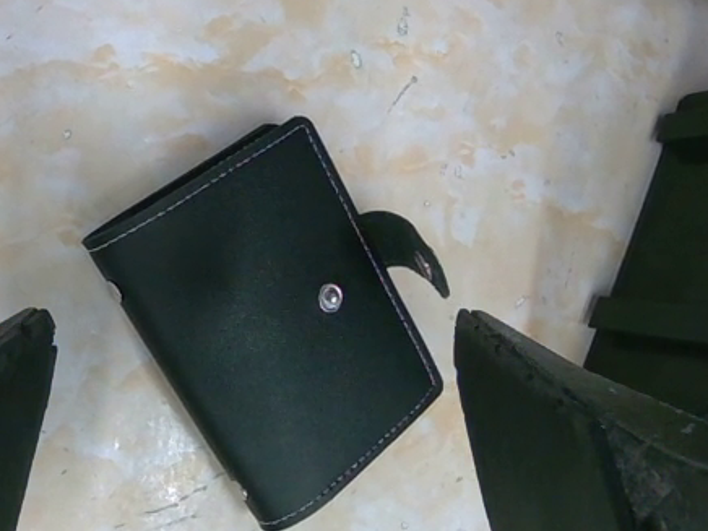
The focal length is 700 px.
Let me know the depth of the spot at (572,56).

Approx. 0.30 m.

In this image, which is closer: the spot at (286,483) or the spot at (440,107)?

The spot at (286,483).

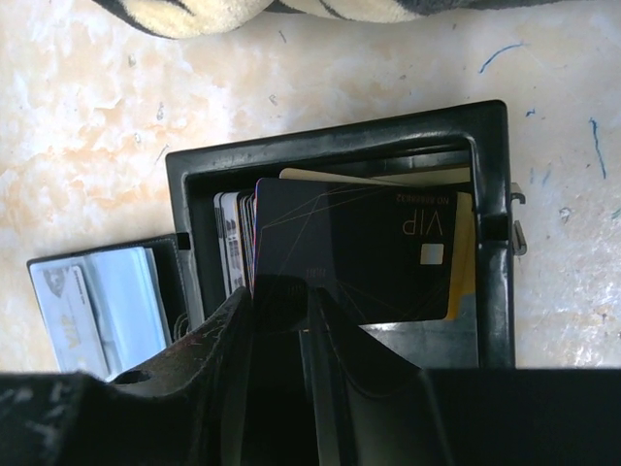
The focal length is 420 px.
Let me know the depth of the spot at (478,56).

Approx. 0.18 m.

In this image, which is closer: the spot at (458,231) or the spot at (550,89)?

The spot at (458,231).

